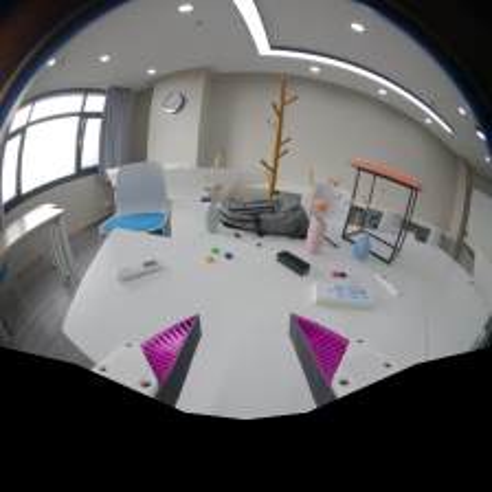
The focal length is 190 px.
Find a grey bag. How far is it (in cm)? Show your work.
Location: (284, 216)
Endpoints: (264, 200), (264, 233)
Apparent span = 233 - 200 = 33 px
Physical span ≈ 17.4 cm
Depth = focal length * physical span / apparent span = 190 * 17.4 / 33 = 100.2 cm
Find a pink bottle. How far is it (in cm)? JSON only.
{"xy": [317, 231], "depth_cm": 78.2}
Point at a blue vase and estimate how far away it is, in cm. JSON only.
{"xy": [363, 247], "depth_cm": 78.8}
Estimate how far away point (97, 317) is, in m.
0.355
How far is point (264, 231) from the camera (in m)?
0.963
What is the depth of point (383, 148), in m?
2.241
